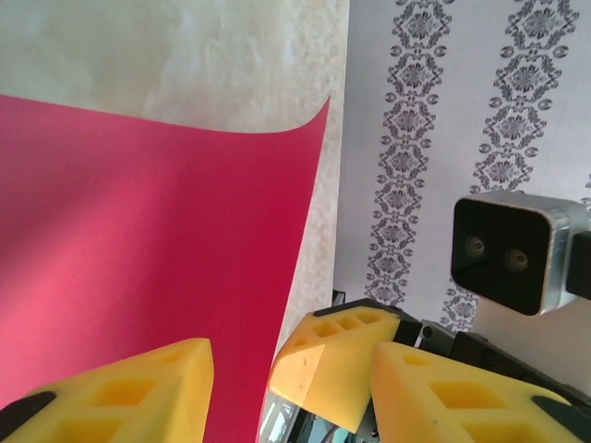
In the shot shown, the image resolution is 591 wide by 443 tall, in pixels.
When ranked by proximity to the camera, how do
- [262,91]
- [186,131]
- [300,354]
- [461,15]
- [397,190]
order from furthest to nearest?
[397,190] > [461,15] > [262,91] > [186,131] > [300,354]

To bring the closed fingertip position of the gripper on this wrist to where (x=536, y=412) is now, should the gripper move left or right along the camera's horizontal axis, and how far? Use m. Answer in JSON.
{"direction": "right", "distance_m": 0.039}

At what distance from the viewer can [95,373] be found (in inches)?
2.79

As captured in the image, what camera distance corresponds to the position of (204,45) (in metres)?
0.158

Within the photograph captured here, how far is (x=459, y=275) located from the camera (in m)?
0.147

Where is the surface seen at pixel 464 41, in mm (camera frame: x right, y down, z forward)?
(223, -234, 460)

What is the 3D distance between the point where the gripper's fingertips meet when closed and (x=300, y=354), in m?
0.040

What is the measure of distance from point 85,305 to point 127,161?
51 millimetres

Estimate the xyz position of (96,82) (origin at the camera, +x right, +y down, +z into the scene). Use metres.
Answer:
(-0.059, -0.043, 0.109)

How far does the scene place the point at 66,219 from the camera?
0.107m

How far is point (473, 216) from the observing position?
13.7 cm

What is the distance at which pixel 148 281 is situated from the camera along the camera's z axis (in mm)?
145

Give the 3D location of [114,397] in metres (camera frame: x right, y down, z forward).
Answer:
(-0.035, 0.034, 0.072)

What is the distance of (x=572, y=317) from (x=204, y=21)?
17.8cm

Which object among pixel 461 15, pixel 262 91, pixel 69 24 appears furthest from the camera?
pixel 461 15

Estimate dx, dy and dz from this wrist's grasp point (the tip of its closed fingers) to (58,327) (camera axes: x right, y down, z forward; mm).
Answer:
(-71, -3, 16)

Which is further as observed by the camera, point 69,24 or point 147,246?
point 147,246

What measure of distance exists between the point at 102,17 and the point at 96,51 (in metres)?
0.010

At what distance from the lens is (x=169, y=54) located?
0.451 ft

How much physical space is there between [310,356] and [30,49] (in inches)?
4.94

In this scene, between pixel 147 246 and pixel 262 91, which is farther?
pixel 262 91

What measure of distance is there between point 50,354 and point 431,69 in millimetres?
520

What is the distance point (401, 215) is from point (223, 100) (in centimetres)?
45.4

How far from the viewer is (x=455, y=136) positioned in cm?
50.6

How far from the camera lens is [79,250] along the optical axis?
4.45 inches

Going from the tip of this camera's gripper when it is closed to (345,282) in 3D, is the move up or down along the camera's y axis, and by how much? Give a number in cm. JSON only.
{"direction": "down", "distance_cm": 7.2}

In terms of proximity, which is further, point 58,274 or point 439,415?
point 58,274
